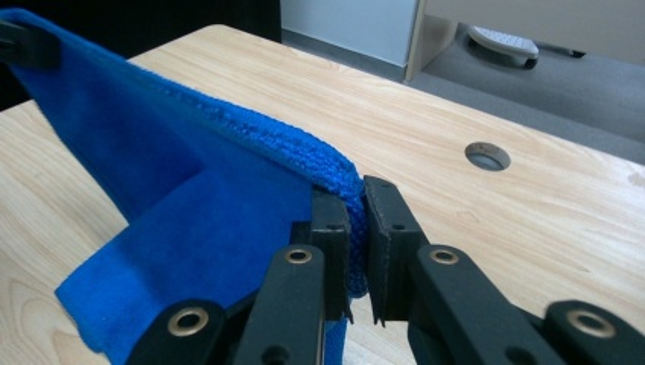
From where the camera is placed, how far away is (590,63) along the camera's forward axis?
5.562 ft

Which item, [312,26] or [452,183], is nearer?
[452,183]

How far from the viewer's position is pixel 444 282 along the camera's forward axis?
0.06m

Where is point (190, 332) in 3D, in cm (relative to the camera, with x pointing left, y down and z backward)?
(2.1, 2.4, -5.3)

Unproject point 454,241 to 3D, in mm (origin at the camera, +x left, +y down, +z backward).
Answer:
(-121, 52, -299)

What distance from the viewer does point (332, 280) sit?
7.8 cm

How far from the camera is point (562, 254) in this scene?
0.945 feet

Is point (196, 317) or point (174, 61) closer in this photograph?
point (196, 317)

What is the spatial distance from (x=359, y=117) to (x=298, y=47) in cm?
154.4

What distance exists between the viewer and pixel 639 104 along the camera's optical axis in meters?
1.44

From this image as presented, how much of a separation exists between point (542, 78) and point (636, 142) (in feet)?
1.64

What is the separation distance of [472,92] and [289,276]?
5.485 ft

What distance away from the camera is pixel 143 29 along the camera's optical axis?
1.14m

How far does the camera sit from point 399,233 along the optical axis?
0.246ft

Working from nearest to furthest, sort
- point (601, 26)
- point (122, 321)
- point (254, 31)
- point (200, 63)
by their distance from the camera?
point (122, 321) → point (200, 63) → point (601, 26) → point (254, 31)

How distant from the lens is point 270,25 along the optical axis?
1576mm

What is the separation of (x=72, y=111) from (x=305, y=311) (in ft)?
0.79
